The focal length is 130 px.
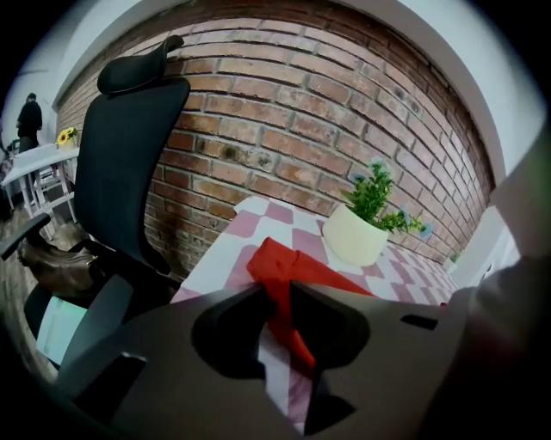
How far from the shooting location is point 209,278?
0.11 meters

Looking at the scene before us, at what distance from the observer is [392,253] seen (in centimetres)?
30.9

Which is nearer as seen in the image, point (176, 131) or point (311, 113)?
point (311, 113)

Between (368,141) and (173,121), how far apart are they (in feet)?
1.53

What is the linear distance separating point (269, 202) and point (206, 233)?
275 mm

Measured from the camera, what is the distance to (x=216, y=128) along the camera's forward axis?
289 millimetres

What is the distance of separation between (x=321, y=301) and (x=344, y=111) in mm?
394

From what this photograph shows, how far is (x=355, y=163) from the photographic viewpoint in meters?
0.30

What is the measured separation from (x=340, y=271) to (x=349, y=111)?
36.9 centimetres

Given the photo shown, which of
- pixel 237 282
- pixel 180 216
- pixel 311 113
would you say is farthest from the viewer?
pixel 180 216

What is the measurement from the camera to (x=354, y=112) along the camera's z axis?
24.4 centimetres

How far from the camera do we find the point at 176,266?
1.824 feet

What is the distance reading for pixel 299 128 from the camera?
28.0cm

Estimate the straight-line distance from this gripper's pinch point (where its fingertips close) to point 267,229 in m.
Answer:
0.12

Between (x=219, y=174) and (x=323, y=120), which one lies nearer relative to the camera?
(x=323, y=120)

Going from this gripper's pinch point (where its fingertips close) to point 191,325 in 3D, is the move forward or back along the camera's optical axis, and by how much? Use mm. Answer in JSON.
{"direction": "back", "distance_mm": 71}

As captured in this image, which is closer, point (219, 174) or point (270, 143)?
point (270, 143)

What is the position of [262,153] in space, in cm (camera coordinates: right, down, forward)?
(-3.5, -17.0, 31.4)

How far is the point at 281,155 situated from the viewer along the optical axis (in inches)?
12.35

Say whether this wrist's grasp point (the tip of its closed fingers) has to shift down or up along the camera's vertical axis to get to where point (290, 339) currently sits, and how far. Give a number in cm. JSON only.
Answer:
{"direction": "down", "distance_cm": 5.6}

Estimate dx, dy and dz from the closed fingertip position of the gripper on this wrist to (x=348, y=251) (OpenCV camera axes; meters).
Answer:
(0.116, 0.002, 0.093)

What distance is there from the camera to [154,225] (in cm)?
44.9

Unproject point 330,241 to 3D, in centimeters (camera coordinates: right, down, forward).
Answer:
(10.3, 4.4, 23.6)

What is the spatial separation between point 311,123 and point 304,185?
16.0 centimetres

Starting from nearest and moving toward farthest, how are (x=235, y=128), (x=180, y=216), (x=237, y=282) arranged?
1. (x=237, y=282)
2. (x=235, y=128)
3. (x=180, y=216)

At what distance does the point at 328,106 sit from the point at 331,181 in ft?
0.64

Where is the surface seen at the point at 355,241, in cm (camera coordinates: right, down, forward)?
(13.1, 3.8, 19.5)
